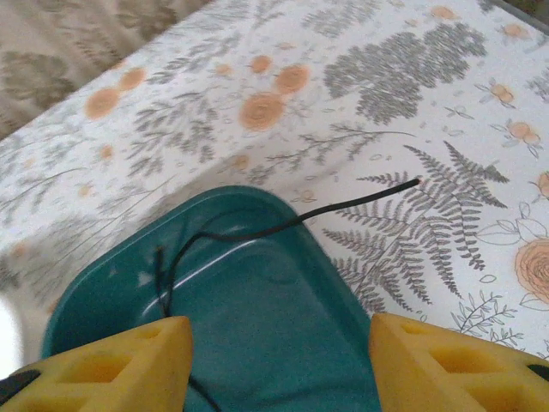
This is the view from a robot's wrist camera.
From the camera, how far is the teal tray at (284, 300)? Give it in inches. Approximately 8.7in
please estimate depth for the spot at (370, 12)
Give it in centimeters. Approximately 30.9cm
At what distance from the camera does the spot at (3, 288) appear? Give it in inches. Approximately 11.3in
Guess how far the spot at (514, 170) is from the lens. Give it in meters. Approximately 0.224m
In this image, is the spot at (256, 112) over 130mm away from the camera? Yes
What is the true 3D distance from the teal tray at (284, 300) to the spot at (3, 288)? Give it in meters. Approximately 0.252m
